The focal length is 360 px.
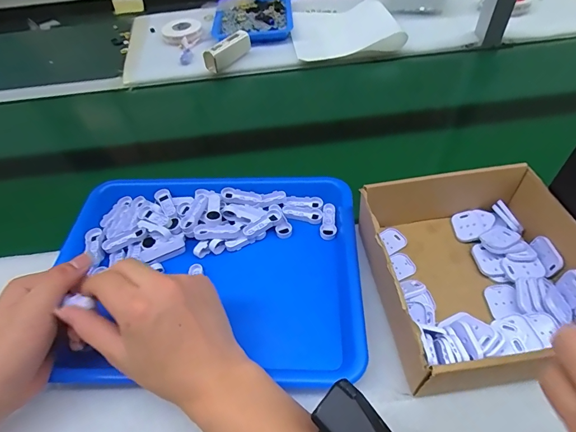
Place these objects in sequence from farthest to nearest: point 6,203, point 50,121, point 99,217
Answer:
point 50,121 → point 6,203 → point 99,217

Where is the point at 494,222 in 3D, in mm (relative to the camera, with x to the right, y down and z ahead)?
(238, 8, 412)

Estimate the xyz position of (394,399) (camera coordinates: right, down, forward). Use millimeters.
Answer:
(94, 161, 314)

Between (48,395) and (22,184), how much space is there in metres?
0.40

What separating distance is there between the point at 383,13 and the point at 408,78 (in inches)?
5.63

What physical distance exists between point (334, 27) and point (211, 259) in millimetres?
610

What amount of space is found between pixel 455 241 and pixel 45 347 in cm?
41.6

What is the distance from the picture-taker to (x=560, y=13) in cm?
78.7

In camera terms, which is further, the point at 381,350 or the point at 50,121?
the point at 50,121

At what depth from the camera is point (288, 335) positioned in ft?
1.16

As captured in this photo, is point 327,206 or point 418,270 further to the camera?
point 327,206

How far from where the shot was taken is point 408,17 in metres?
0.82

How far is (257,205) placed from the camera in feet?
1.49

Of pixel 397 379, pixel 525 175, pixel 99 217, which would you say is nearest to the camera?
pixel 397 379

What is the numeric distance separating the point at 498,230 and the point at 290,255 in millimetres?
236

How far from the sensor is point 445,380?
1.035 feet

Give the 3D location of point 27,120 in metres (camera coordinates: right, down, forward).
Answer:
(-0.567, -0.209, 0.780)

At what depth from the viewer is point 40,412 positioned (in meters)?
0.32

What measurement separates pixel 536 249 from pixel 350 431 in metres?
0.29

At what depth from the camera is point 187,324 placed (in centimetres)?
26.4

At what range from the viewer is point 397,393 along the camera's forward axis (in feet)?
1.04

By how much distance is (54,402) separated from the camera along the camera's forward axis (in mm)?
330

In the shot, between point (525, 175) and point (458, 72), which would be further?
point (458, 72)
